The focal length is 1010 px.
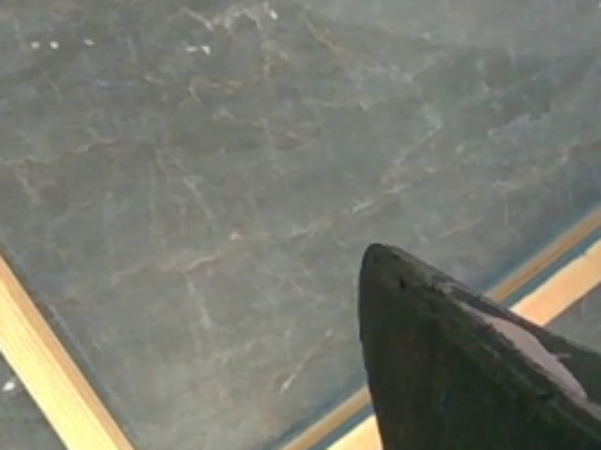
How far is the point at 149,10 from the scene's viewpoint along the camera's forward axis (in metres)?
0.39

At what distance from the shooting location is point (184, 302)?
0.40 meters

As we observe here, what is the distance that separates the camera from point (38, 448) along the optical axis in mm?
381

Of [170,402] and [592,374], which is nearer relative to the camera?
[592,374]

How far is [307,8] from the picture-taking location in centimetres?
41.2

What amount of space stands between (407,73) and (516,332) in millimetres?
322

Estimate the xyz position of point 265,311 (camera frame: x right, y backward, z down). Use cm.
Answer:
(-1.6, -41.2, 3.4)

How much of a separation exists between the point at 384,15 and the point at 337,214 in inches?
3.32

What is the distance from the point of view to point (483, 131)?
442mm

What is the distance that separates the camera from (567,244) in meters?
0.46

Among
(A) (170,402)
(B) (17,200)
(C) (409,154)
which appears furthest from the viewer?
(C) (409,154)

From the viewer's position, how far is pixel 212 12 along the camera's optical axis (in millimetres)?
397

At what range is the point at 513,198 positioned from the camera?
1.473 feet

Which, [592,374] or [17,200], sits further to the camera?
[17,200]

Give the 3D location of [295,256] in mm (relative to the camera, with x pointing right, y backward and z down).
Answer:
(-4, -415, 12)

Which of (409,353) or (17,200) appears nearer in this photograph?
(409,353)

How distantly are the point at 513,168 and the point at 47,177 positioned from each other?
19.7 centimetres

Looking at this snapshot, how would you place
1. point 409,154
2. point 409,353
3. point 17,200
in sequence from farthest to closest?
point 409,154
point 17,200
point 409,353

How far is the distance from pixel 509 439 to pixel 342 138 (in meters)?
0.32

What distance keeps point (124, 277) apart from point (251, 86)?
0.300 feet

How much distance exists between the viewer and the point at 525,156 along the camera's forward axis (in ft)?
1.48

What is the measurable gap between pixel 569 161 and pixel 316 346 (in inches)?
5.35

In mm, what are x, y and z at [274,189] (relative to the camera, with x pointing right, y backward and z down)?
(-12, -411, -15)
